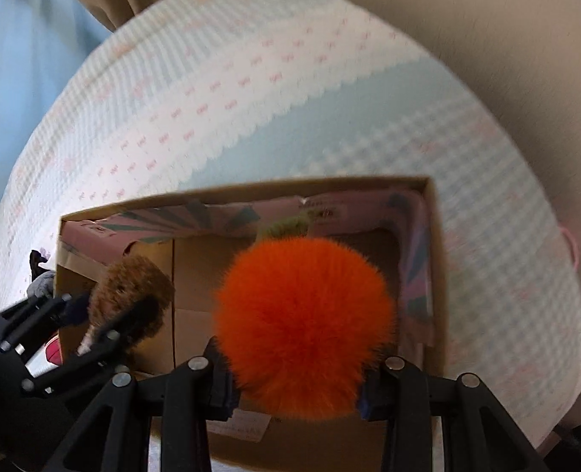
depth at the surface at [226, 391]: 68mm
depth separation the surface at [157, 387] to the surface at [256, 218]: 99mm
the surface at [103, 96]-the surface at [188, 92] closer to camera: the surface at [188, 92]
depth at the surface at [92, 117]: 348mm
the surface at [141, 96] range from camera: 320mm
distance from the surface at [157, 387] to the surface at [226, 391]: 24mm
